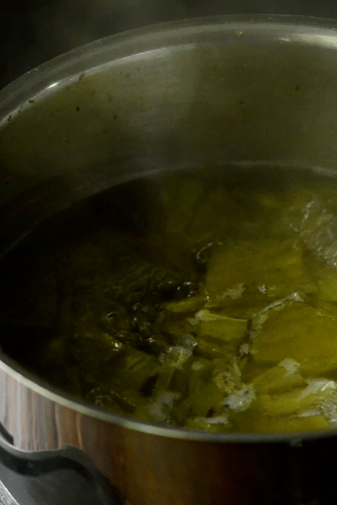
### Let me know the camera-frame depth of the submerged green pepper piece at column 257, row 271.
500 millimetres

